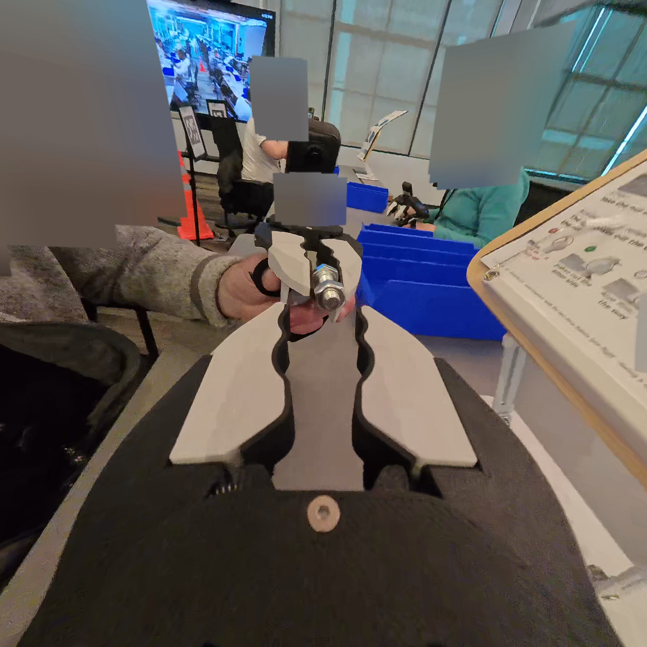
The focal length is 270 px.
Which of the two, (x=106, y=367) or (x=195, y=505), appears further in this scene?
(x=106, y=367)

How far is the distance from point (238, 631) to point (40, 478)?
329 millimetres

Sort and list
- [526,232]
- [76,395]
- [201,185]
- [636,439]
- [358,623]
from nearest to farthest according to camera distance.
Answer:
[358,623] → [636,439] → [526,232] → [76,395] → [201,185]

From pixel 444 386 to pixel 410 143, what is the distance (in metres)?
5.482

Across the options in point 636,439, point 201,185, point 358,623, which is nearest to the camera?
point 358,623

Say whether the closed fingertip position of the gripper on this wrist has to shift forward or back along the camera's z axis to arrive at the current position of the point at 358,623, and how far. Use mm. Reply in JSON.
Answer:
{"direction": "back", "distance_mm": 106}

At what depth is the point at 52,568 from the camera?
0.180 m

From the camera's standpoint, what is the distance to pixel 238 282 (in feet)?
0.956

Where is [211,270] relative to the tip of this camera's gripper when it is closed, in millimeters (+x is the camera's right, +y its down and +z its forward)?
(-131, -54, 171)

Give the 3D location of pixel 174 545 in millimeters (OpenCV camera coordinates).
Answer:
(-25, 38, 46)

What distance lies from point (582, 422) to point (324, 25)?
5340mm

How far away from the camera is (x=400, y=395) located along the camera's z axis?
3.12 inches

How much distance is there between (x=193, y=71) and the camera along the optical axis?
2.978 m

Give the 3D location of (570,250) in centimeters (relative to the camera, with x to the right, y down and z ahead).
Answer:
(19.8, -5.8, 21.8)

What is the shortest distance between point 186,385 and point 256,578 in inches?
2.13

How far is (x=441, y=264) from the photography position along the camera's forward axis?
0.587 m

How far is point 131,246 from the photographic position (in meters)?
0.373

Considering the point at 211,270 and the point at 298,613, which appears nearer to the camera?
the point at 298,613

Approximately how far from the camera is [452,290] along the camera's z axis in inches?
15.14

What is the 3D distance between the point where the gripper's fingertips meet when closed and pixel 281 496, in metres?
0.101

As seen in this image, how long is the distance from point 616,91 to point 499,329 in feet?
20.544

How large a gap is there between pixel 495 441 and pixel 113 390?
362mm

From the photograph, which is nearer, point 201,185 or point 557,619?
point 557,619

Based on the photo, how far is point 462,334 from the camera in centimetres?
45.5

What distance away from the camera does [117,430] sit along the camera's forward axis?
10.13 inches

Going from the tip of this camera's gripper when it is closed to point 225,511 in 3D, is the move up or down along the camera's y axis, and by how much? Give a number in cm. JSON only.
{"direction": "down", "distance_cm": 4.3}

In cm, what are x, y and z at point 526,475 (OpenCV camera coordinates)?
(4.5, 3.4, 6.0)
